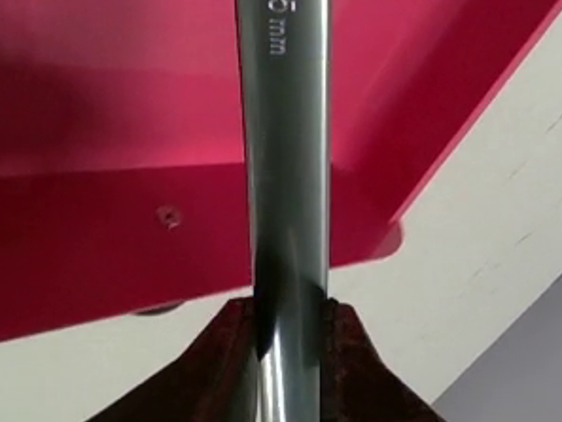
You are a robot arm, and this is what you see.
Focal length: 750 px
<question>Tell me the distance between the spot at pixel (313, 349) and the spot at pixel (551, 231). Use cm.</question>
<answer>42.4 centimetres</answer>
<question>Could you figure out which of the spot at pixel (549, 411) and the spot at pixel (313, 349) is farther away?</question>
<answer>the spot at pixel (549, 411)</answer>
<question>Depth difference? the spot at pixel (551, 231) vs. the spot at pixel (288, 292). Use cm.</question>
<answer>38.8 centimetres</answer>
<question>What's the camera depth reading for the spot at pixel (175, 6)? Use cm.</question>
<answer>17.3 centimetres</answer>
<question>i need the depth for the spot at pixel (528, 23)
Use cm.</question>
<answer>20.2 centimetres</answer>
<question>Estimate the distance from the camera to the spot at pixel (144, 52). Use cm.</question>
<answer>17.8 centimetres</answer>
